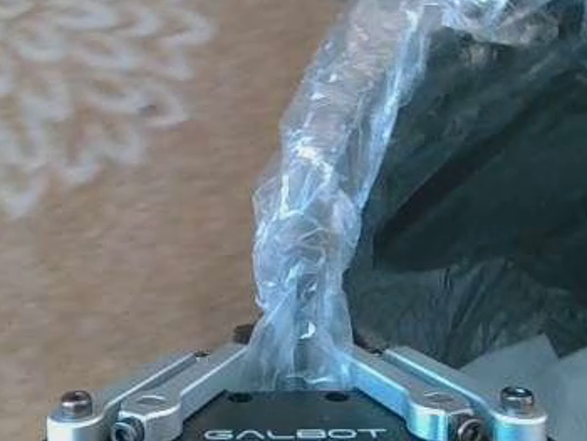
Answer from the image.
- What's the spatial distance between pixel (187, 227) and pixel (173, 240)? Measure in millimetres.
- Approx. 16 mm.
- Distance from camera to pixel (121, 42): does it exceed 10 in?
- Yes.
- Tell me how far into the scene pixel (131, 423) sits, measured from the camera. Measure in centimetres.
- Approx. 12.9 cm.
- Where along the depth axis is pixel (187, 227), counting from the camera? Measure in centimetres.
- Approx. 52.9 cm.
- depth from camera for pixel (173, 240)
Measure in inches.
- Approx. 20.5 in.
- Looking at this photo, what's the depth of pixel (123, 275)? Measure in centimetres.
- Approx. 49.8 cm.
